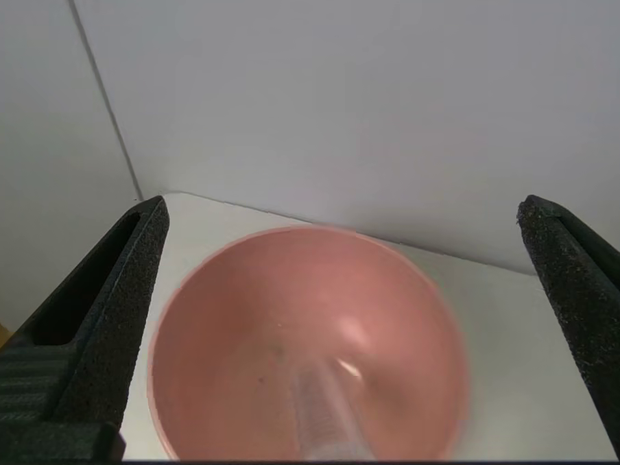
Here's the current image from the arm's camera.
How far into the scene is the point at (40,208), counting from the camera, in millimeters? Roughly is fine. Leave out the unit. 430
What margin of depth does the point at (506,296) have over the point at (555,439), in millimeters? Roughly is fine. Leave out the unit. 61
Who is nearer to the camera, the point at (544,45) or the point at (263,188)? point at (544,45)
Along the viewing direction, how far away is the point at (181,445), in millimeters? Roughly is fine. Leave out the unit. 189
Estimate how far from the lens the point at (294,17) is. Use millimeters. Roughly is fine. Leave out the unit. 232
